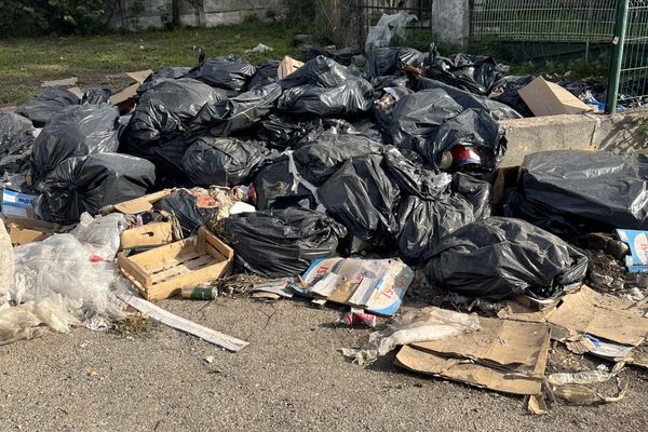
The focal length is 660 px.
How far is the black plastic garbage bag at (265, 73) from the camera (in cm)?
606.4
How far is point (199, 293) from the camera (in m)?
3.779
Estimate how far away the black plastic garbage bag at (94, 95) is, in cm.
653.9
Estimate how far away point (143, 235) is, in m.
4.195
